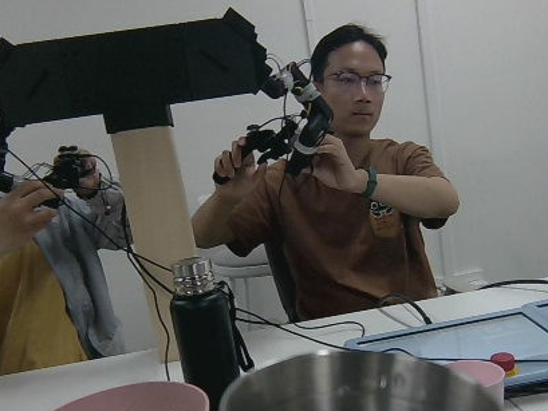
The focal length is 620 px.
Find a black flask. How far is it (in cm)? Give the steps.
Position in the image: (198, 301)
Opposite edges: (180, 353), (234, 344)
Apparent size = √((234 - 180)² + (353 - 344)²) = 55 px
Physical size ≈ 6.5 cm
Depth = focal length × physical size / apparent size = 620 × 6.5 / 55 = 73.3 cm
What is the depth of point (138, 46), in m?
0.960
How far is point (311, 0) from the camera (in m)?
2.254
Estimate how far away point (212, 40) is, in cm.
97.2
